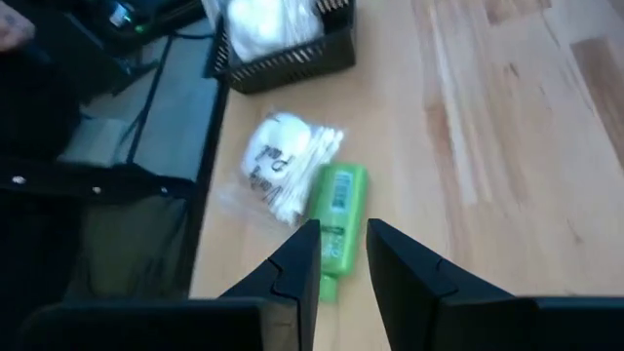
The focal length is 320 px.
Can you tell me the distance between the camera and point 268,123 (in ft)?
0.923

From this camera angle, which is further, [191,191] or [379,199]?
[191,191]

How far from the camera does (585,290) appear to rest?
0.167 meters

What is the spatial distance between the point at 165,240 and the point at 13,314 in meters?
0.316

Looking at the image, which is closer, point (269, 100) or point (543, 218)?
point (543, 218)

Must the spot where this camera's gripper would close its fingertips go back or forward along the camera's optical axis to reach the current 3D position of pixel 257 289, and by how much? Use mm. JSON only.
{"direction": "back", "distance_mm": 48}

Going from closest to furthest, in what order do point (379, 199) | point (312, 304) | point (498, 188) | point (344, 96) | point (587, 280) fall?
point (312, 304), point (587, 280), point (498, 188), point (379, 199), point (344, 96)

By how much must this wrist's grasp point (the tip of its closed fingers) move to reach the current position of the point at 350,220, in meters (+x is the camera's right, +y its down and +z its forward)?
(0.011, 0.012, 0.107)

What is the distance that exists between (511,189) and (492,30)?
140 mm

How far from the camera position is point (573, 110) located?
0.207 metres

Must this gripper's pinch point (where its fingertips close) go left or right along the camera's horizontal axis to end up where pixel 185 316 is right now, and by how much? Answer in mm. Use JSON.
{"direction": "left", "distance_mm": 25}

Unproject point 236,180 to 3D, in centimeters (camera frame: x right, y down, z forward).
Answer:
(-8.0, 0.5, 30.5)

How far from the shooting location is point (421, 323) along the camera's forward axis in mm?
64

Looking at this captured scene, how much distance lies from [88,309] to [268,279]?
0.034 m

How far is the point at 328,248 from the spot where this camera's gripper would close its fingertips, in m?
0.106

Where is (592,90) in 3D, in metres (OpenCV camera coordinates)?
(0.180, -0.057, 0.207)

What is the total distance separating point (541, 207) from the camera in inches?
7.54

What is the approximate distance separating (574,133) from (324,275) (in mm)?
185

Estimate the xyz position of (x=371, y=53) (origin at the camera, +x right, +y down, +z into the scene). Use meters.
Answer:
(0.050, -0.117, 0.302)

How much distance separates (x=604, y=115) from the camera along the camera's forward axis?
0.651 ft

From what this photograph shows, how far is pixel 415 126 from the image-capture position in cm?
25.0

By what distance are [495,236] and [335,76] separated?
19.9 centimetres

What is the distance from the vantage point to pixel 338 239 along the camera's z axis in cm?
21.2

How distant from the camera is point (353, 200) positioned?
22.1 cm

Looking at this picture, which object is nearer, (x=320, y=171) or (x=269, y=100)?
(x=320, y=171)

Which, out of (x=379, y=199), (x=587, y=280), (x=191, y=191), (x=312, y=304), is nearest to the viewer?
(x=312, y=304)

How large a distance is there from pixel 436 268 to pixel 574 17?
27.0 centimetres
